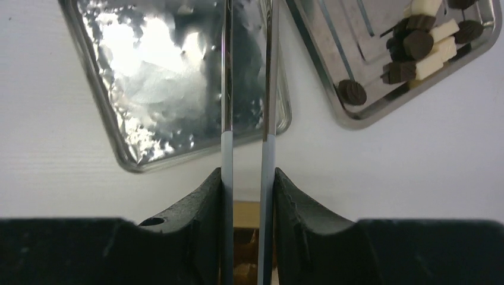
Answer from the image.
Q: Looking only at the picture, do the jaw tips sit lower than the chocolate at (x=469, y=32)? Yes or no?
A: Yes.
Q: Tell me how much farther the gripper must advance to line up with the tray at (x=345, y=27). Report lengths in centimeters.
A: Around 20.4 centimeters.
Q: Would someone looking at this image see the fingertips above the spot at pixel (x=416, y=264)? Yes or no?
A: Yes.
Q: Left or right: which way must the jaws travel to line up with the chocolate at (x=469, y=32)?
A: Right.
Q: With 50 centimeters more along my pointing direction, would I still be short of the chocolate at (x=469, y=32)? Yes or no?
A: No.
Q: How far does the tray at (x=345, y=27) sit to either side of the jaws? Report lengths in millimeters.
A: Right by 109 millimeters.
